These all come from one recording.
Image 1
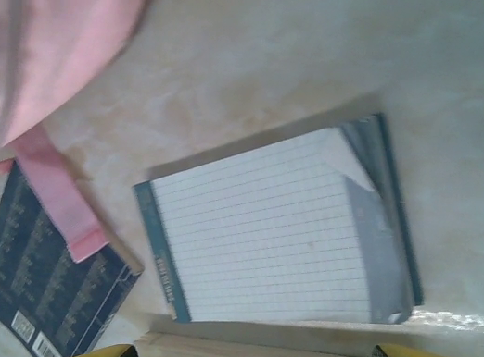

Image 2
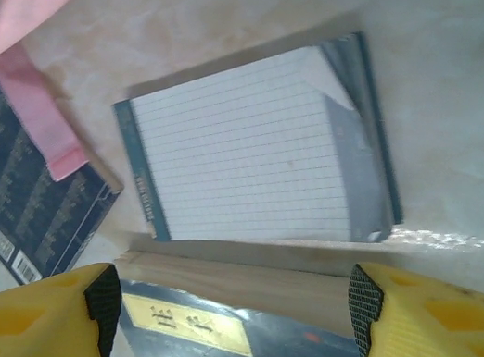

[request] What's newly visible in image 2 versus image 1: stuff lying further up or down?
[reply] Down.
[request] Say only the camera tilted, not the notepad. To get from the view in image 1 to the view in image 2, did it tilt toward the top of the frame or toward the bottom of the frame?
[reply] Toward the bottom of the frame.
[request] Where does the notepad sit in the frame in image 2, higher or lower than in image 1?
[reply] Higher.
